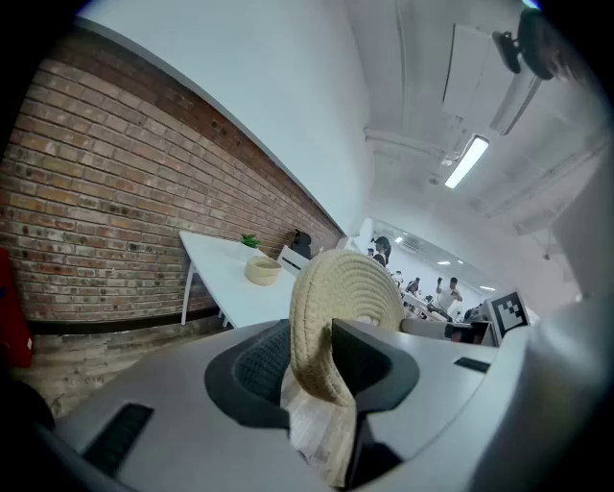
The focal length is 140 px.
Give the depth of the point at <415, 258> relative to the camera. Use m.
4.167
If I'm looking through this camera, how far away is the point at <208, 141>, in m?
0.615
What's the range from the camera to the point at <435, 236>, in m?
2.635
quick q: the point at <297, 158> under 2 metres from the cam?
Yes
How distant is the point at <208, 141> from the point at <420, 151>, in m?
2.461
Tell me the distance between the camera and the point at <283, 143>. Use m.
0.885
Tell me the distance from the viewpoint to the point at <331, 115>. Use m.
1.098
